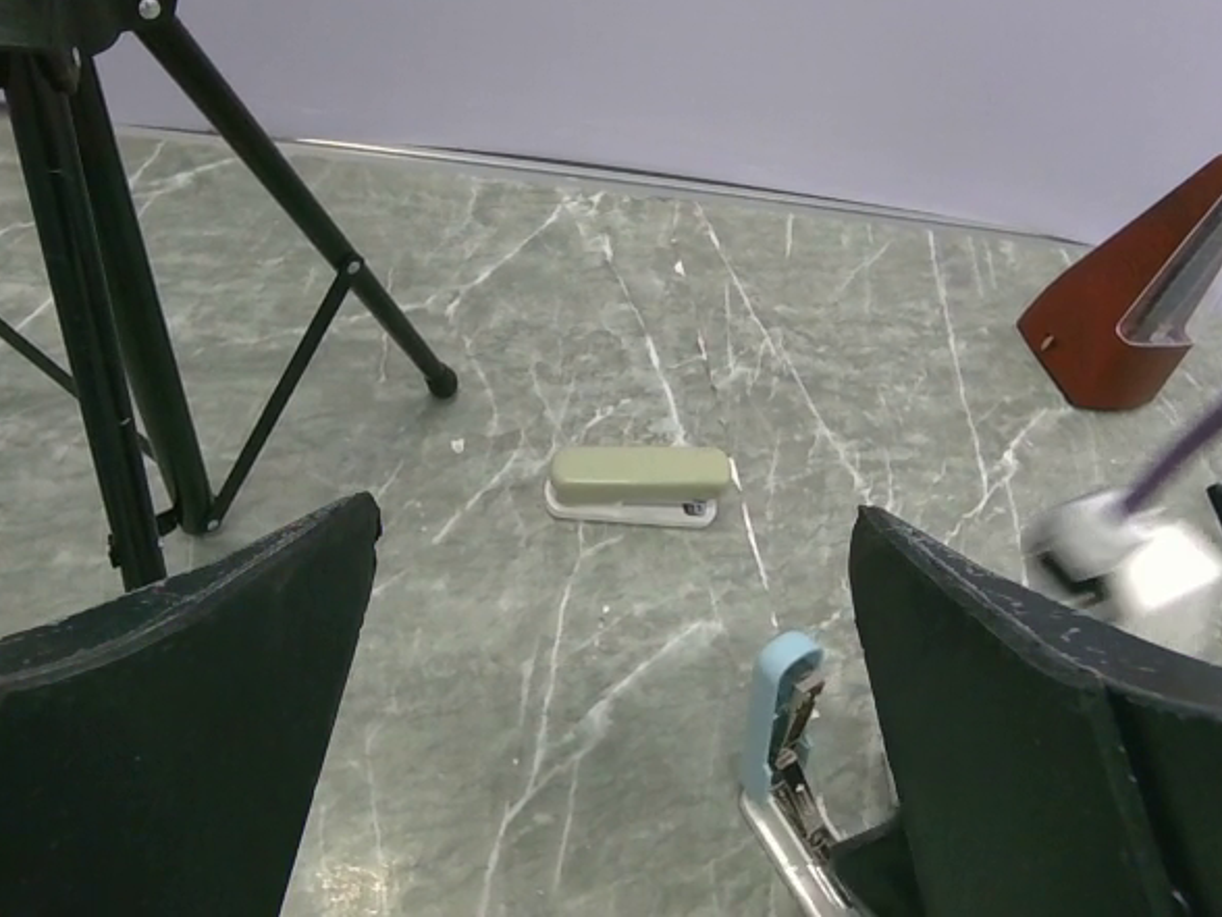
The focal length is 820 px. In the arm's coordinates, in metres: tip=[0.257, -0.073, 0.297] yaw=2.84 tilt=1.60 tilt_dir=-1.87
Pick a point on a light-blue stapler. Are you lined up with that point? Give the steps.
Light-blue stapler: pixel (782, 687)
Where the gripper would land, going straight down: (456, 869)
Error right in the image: about 0.118 m
Error up in the image: about 0.056 m
Image right, in the arm's axes = (cos(yaw), sin(yaw)) = (cos(2.84), sin(2.84)) = (-0.955, 0.297)
Image up, in the arm's axes = (-sin(yaw), cos(yaw)) = (-0.297, -0.955)
Move = error right * image right + error up * image up = 0.118 * (-0.955, 0.297) + 0.056 * (-0.297, -0.955) = (-0.129, -0.018) m
Goal = tip + move = (0.257, -0.073) + (-0.129, -0.018) = (0.128, -0.091) m
Distance to move = sqrt((-0.129)^2 + (-0.018)^2) = 0.130 m
Lined up (within 0.02 m)? 0.130 >= 0.02, so no
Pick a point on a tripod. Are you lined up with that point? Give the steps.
Tripod: pixel (75, 273)
Where the gripper would land, going straight down: (456, 869)
Error right in the image: about -0.145 m
Error up in the image: about 0.095 m
Image right, in the arm's axes = (cos(yaw), sin(yaw)) = (cos(2.84), sin(2.84)) = (-0.955, 0.297)
Image up, in the arm's axes = (-sin(yaw), cos(yaw)) = (-0.297, -0.955)
Move = error right * image right + error up * image up = -0.145 * (-0.955, 0.297) + 0.095 * (-0.297, -0.955) = (0.110, -0.134) m
Goal = tip + move = (0.257, -0.073) + (0.110, -0.134) = (0.367, -0.207) m
Distance to move = sqrt(0.110^2 + (-0.134)^2) = 0.173 m
Lined up (within 0.02 m)? 0.173 >= 0.02, so no
